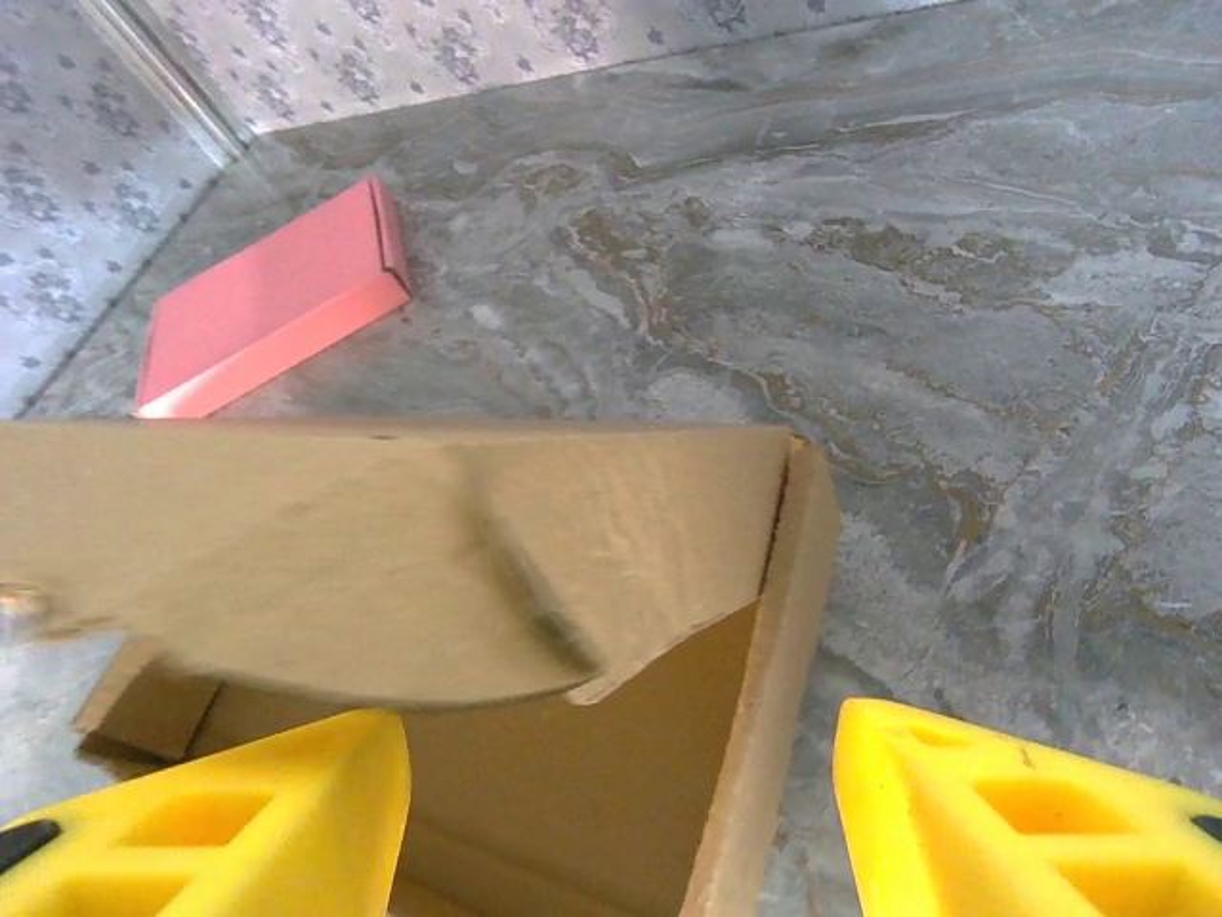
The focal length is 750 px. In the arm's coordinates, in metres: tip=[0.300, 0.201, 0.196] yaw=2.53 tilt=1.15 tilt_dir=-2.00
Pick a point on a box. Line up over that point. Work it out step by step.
Box: at (604, 774)
Spot straight below the gripper: (846, 916)
Offset right in the picture ~ -0.075 m
Offset up in the picture ~ 0.048 m
Picture right, in the arm's axes = (cos(yaw), sin(yaw)) = (cos(2.53), sin(2.53)) = (-0.819, 0.574)
Picture up, in the arm's axes = (-sin(yaw), cos(yaw)) = (-0.574, -0.819)
Move = offset right * picture right + offset up * picture up = -0.075 * (-0.819, 0.574) + 0.048 * (-0.574, -0.819) = (0.034, -0.082) m
Goal = tip + move = (0.300, 0.201) + (0.034, -0.082) = (0.334, 0.119) m
Distance to move = sqrt(0.034**2 + (-0.082)**2) = 0.089 m
Lined up to begin with (within 0.02 m)? 0.089 >= 0.02, so no
